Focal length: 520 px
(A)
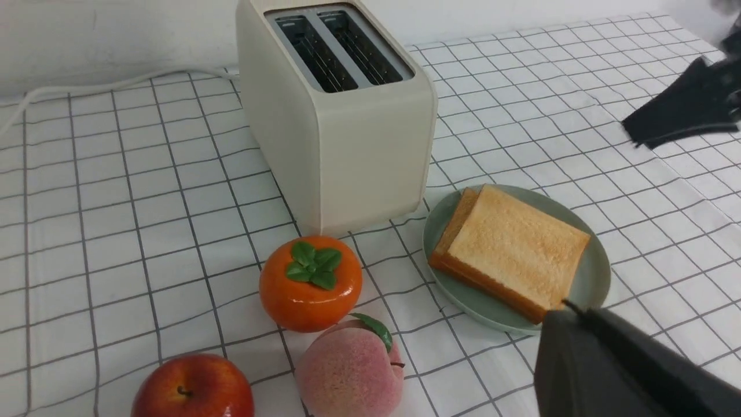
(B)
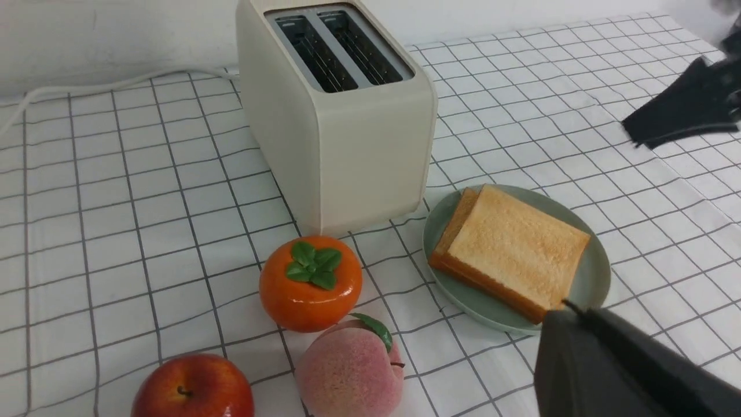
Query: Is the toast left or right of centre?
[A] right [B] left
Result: A
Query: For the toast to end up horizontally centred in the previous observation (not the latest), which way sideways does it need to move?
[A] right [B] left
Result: B
